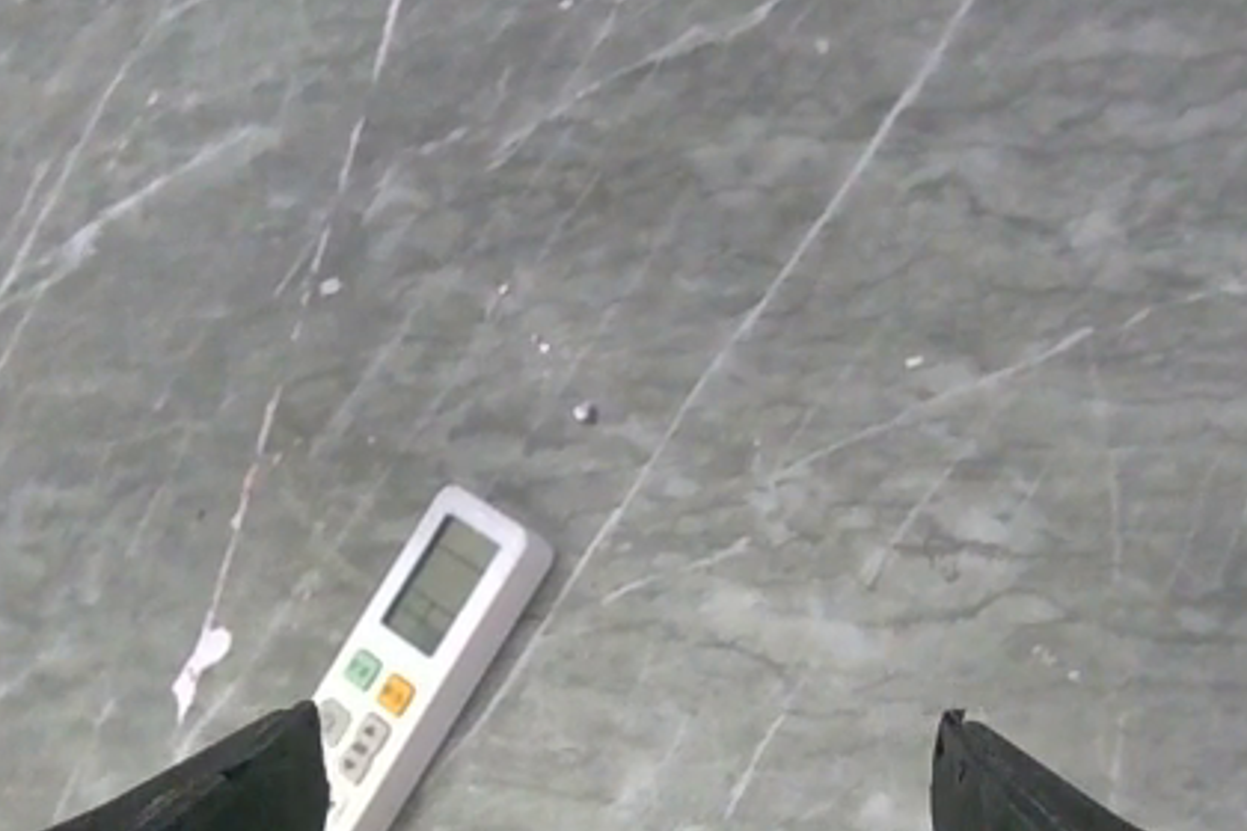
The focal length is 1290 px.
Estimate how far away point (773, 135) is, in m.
0.384
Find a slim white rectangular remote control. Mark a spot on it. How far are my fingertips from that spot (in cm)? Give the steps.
Where the fingertips would meet: at (620, 743), depth ~ 14.9 cm
Slim white rectangular remote control: at (449, 600), depth ~ 36.7 cm
Forward = object depth - fingertip depth = 36.7 - 14.9 = 21.8 cm
Right of the fingertips ~ -5.7 cm
Down from the fingertips ~ -1.3 cm
Total distance = sqrt(forward**2 + right**2 + down**2) = sqrt(21.8**2 + (-5.7)**2 + (-1.3)**2) = 22.6 cm
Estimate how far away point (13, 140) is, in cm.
51.0
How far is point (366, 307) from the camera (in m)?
0.425
